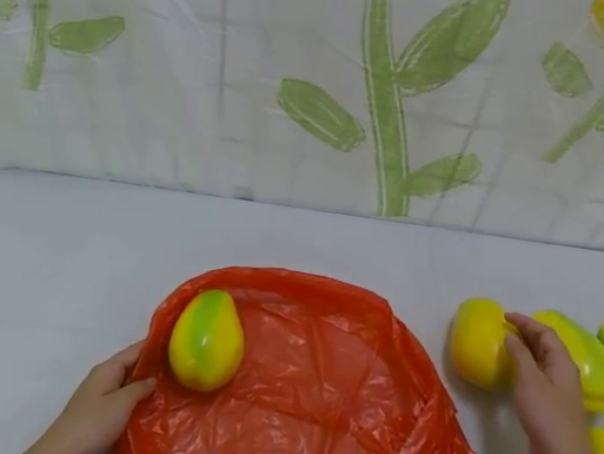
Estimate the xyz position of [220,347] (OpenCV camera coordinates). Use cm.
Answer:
(-7.2, 11.7, 50.8)

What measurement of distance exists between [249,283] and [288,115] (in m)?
0.21

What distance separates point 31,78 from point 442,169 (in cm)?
48.7

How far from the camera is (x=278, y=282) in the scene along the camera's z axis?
22.69 inches

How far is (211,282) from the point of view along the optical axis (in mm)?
559

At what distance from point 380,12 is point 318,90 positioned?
0.376 feet

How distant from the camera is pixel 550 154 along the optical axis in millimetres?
631

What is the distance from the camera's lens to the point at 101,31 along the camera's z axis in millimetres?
557

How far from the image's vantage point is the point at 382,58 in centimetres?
56.8

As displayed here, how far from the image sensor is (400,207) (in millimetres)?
725

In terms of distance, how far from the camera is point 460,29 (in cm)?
53.3

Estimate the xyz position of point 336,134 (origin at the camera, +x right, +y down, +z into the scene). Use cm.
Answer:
(4.0, -11.9, 63.9)

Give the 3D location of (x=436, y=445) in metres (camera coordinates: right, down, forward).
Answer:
(0.108, 0.196, 0.492)

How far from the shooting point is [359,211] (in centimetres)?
73.4

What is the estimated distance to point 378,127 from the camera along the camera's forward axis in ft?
2.06

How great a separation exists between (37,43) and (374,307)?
474 millimetres
